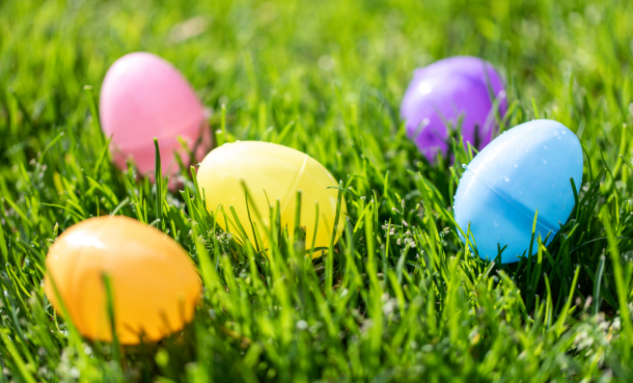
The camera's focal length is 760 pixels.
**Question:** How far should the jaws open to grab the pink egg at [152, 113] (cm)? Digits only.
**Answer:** 4.5

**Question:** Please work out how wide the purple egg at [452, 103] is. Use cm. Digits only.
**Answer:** 4.5

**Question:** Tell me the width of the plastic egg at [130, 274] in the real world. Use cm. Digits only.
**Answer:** 3.9

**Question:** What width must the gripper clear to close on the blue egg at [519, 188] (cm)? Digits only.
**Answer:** 4.0

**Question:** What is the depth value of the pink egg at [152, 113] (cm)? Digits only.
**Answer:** 34.2

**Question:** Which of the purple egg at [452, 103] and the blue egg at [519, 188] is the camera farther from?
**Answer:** purple egg

